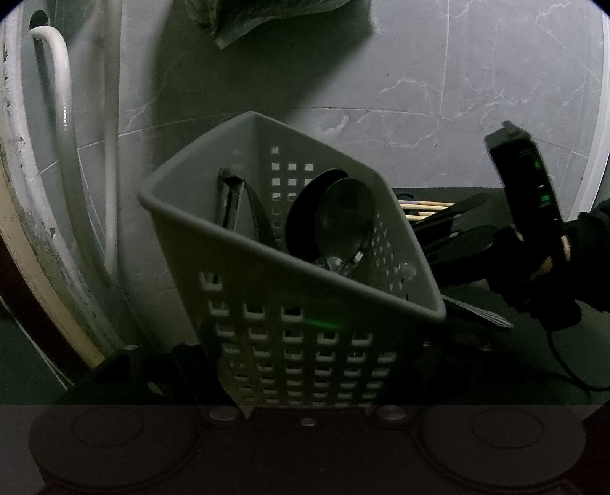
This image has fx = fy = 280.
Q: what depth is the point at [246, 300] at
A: It's 7.1 centimetres away.
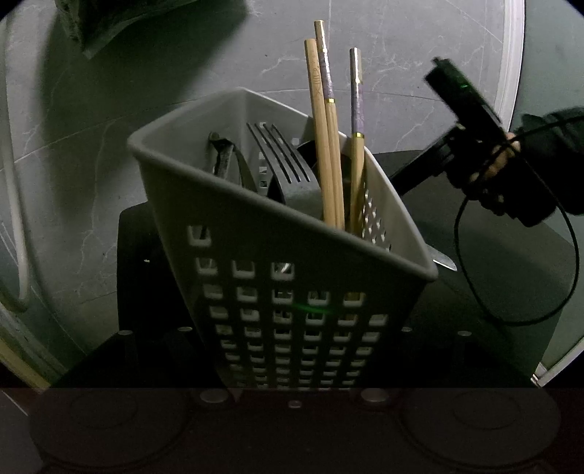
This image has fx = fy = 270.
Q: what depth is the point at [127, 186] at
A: It's 34.1 centimetres away.
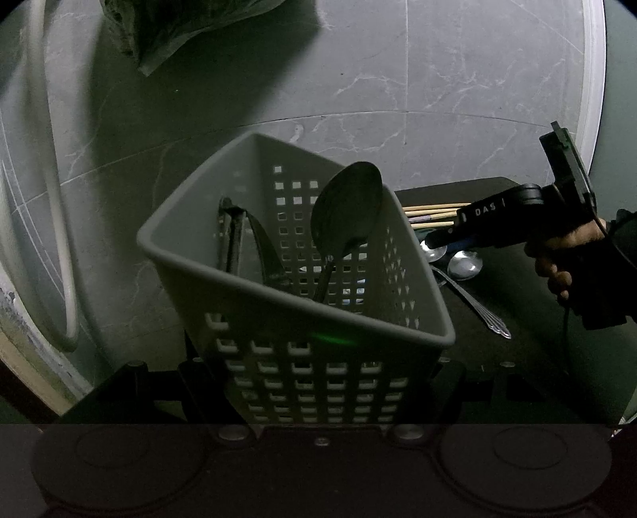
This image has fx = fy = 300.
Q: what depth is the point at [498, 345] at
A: It's 23.7 centimetres away.
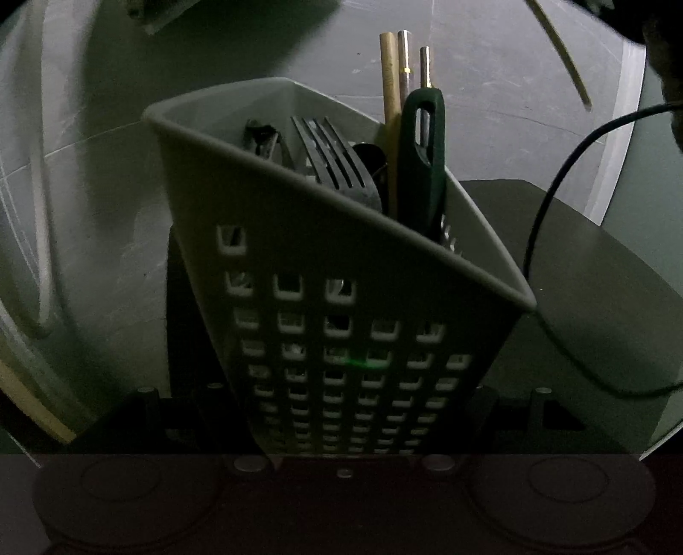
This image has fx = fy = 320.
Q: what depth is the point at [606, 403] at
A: It's 19.1 centimetres away.
